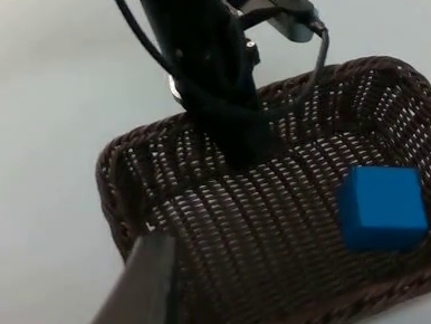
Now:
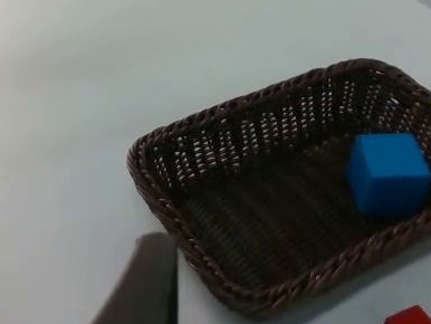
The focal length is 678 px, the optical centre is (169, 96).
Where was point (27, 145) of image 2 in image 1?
[30, 135]
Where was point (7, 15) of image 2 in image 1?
out of view
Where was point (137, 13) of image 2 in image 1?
out of view
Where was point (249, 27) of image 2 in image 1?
hidden
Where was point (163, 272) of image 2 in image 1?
on the gripper
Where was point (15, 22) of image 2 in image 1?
out of view
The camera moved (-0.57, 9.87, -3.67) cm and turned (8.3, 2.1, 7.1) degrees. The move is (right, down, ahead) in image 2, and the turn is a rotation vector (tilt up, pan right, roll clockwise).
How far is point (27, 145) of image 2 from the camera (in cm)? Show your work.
Match in image 1: (30, 135)
Lens distortion: small
With the camera's turn undone = (30, 135) rotated by (-8.3, -2.1, -7.1) degrees = (13, 255)
Parallax in y = 255 - 145 = 110 px
Pixels from centre = 255 - 96 = 159 px
Depth = (focal length * move down - pixels from centre * move ahead) / parallax = (678 * 9.87 - 159 * (-3.67)) / 110 = (6691.86 - (-583.53)) / 110 = 7275.39 / 110 = 66.1 cm
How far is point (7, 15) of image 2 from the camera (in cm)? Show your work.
Match in image 1: out of view, so can't triangulate
Depth: about 85.5 cm
